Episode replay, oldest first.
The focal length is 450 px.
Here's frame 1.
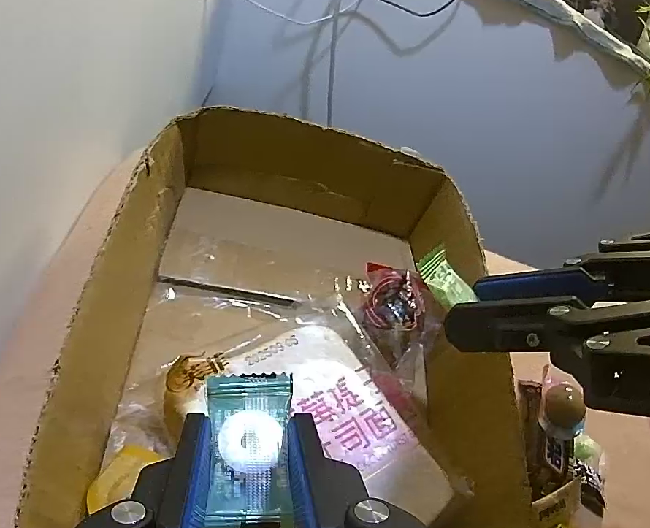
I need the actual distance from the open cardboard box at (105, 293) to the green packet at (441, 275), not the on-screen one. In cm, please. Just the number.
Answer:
13.2
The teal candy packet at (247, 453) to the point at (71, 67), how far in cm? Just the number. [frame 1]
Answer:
20.8
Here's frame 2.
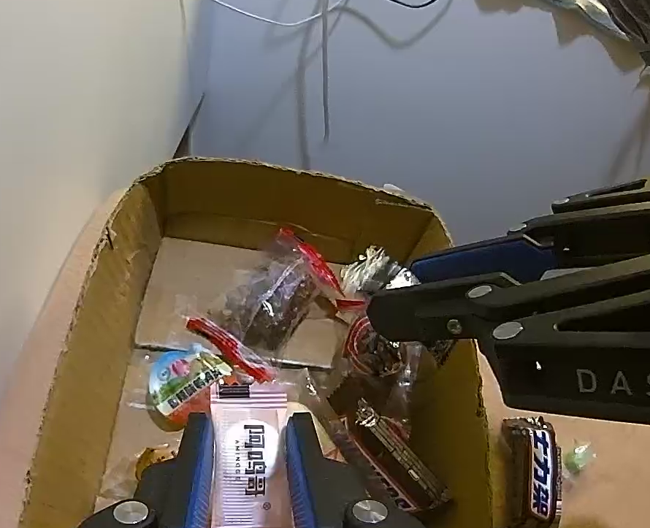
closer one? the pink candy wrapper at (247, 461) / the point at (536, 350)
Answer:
point at (536, 350)
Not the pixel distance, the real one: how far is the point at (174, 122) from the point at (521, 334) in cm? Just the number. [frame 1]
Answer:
19.6
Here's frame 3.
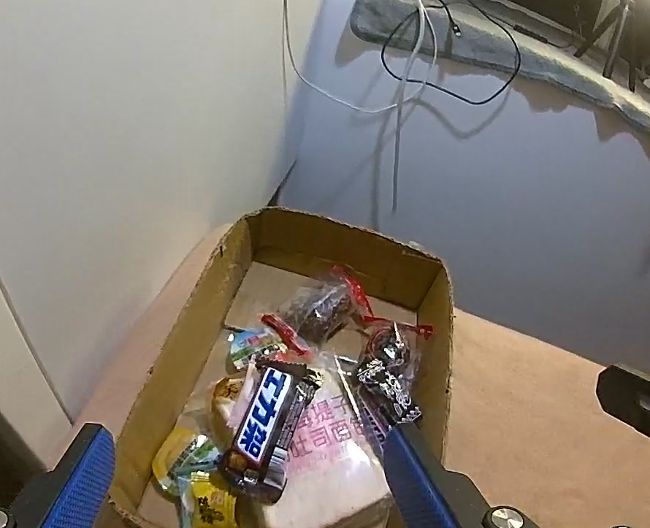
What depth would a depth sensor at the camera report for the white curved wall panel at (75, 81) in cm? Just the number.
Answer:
17.8
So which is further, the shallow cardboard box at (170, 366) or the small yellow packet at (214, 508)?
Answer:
shallow cardboard box
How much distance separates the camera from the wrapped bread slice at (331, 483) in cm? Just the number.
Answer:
22.7
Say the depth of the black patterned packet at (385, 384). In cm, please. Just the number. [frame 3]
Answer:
28.0
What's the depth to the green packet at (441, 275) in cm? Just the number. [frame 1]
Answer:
17.5
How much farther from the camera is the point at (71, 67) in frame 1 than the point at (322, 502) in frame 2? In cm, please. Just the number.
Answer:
11.1
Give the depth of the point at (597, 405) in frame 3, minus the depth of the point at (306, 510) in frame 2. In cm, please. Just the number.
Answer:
28.2
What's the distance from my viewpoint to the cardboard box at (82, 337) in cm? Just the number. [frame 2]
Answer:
16.1
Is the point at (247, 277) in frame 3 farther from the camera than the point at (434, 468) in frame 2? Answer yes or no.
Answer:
Yes.
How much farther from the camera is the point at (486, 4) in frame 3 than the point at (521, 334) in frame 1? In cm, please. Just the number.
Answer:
77.3
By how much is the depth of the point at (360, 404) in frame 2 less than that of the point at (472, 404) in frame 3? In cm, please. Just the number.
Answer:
13.9
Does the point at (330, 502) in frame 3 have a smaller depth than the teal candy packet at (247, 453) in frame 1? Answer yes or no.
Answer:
No.
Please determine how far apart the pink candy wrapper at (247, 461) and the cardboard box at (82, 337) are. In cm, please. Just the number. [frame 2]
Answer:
9.6
